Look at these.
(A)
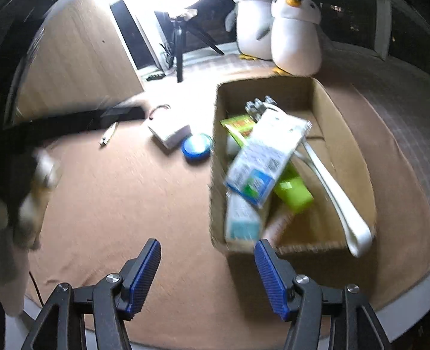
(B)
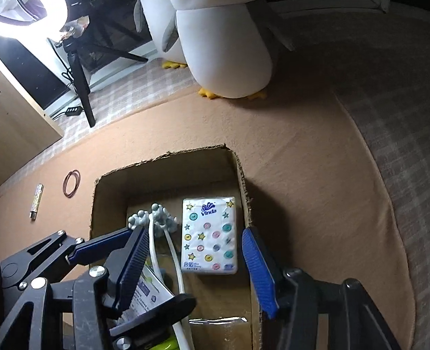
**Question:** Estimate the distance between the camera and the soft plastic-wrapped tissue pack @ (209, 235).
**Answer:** 7.6 inches

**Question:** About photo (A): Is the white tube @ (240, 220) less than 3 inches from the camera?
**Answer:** no

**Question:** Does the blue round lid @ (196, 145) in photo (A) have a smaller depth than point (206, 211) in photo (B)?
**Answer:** no

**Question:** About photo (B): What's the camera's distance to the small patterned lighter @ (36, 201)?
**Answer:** 13.3 inches

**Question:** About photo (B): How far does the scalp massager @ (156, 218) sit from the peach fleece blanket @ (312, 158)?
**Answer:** 7.4 inches

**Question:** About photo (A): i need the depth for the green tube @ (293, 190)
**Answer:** 6.7 inches

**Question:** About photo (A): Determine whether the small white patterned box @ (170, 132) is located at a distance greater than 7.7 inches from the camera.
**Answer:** yes

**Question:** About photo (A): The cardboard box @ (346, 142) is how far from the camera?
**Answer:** 7.5 inches

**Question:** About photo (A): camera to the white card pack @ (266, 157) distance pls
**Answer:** 7.5 inches

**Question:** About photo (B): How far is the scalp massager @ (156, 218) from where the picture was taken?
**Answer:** 7.9 inches

